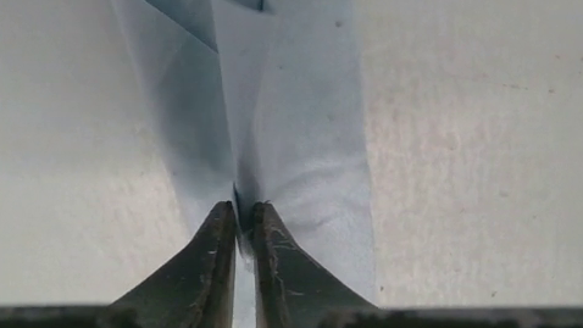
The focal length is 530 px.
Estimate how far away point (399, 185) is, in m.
0.17
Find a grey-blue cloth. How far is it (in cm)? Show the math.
Position in the image: (240, 42)
Edges: (150, 111), (355, 43)
Apparent size = sqrt((355 - 150)**2 + (111 - 43)**2) = 216 px
Real size ~ 6.1 cm
Depth = focal length * real size / apparent size = 530 * 6.1 / 216 = 15.0 cm
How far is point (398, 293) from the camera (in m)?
0.19
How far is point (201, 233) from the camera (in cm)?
11.9
